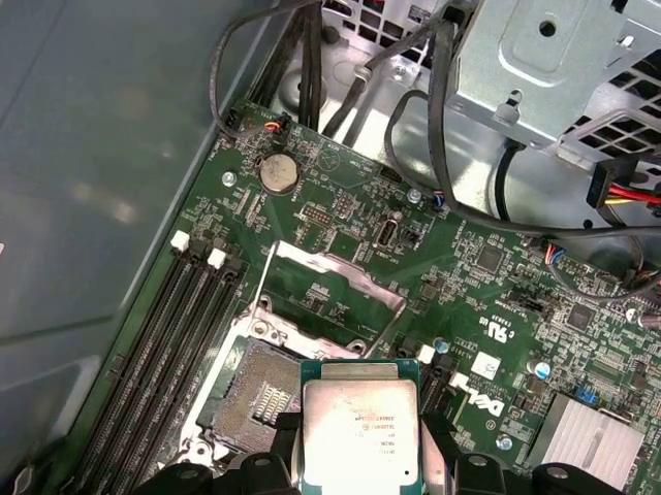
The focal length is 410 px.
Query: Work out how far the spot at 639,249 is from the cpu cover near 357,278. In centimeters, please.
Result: ~15.0 centimeters.
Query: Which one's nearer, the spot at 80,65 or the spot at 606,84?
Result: The spot at 80,65.
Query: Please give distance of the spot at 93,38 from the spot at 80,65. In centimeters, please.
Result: ~0.9 centimeters.
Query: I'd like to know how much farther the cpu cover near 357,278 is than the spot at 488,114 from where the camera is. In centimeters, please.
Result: ~7.2 centimeters.
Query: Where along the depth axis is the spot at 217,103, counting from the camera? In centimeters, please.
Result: ~20.8 centimeters.
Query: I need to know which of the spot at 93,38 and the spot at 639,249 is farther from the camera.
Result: The spot at 639,249.
